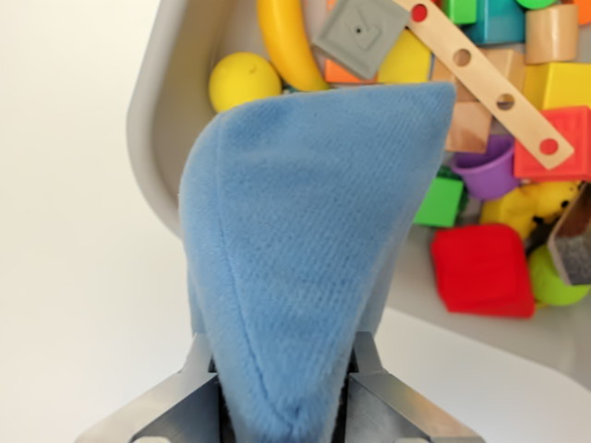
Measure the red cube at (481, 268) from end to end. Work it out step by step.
True size ~ 8.1 cm
Opposite edges: (476, 225), (487, 314)
Apparent size = sqrt((487 - 476)**2 + (314 - 225)**2) = 90 px
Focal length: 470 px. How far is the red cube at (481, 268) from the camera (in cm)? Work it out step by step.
Depth = focal length * true size / apparent size = 470 * 8.1 / 90 = 42.3 cm
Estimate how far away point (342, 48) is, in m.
0.359
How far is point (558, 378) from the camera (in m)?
0.530
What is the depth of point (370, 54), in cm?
36.0
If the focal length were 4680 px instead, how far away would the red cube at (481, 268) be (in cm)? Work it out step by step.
Depth = focal length * true size / apparent size = 4680 * 8.1 / 90 = 421.2 cm
